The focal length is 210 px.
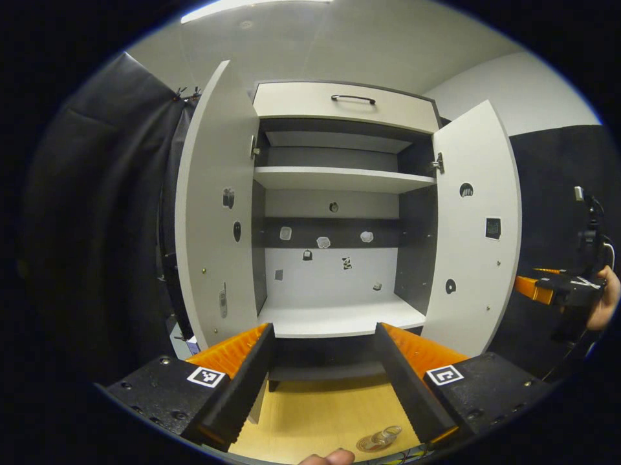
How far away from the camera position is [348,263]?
703 millimetres

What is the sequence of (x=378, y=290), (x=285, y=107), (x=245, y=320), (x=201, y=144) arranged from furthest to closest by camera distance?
(x=378, y=290) > (x=285, y=107) > (x=245, y=320) > (x=201, y=144)

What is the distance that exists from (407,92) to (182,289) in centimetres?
69.8

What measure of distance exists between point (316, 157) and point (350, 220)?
0.929 feet

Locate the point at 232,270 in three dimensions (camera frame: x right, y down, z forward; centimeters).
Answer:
(-12.6, 6.8, 31.1)

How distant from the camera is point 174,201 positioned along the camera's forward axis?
2.268 ft

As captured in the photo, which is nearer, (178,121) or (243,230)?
(243,230)

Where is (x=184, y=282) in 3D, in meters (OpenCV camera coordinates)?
(-0.130, 0.057, 0.178)

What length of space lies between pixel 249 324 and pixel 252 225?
27.1 cm

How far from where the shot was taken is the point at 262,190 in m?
0.633

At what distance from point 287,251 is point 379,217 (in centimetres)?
34.9

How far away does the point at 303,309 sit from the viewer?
0.605 m

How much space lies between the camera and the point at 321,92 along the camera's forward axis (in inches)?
16.06

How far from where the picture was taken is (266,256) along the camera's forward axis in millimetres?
695

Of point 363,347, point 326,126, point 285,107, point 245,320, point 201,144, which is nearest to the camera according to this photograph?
point 201,144

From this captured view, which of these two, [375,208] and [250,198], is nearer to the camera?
[250,198]

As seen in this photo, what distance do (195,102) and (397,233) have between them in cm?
113.0

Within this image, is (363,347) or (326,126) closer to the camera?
(326,126)

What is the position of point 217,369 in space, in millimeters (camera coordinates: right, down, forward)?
(-49, 78, 75)

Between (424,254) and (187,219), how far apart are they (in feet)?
1.848

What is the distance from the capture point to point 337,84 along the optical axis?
1.335 feet

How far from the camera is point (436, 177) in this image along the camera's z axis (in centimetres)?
44.9

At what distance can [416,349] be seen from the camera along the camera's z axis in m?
0.091
